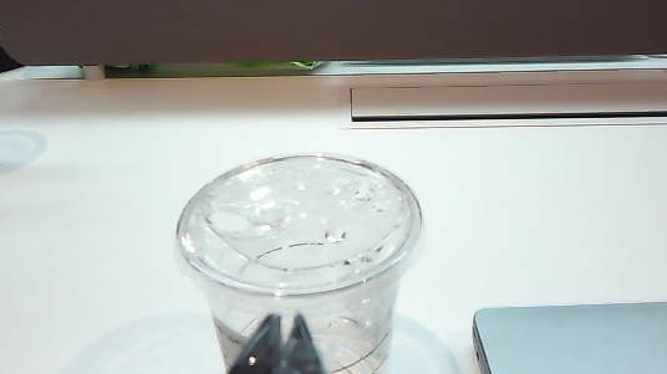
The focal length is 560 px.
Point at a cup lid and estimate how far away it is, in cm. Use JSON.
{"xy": [295, 224], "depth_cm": 20.9}
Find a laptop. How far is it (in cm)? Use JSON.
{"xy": [651, 354], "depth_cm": 27.8}
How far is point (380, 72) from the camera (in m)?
0.703
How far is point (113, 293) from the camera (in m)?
0.353
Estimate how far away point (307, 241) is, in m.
0.201
